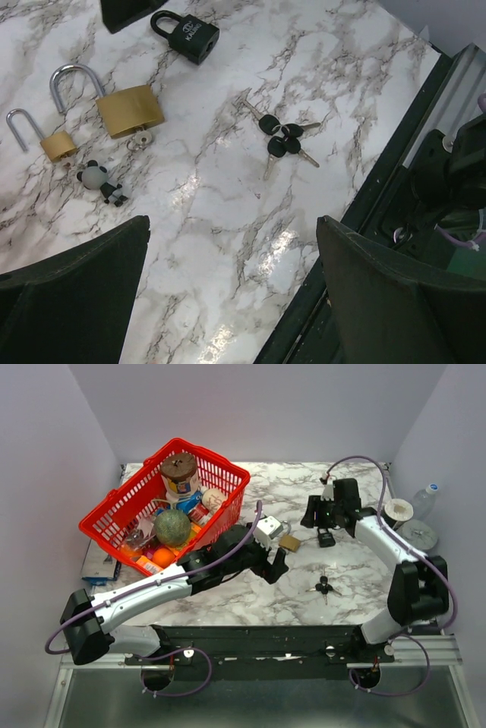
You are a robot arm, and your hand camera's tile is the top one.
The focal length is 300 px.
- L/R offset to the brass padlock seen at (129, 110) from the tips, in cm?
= left: 13.1
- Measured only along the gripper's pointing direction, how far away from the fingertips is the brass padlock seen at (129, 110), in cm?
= 21.3
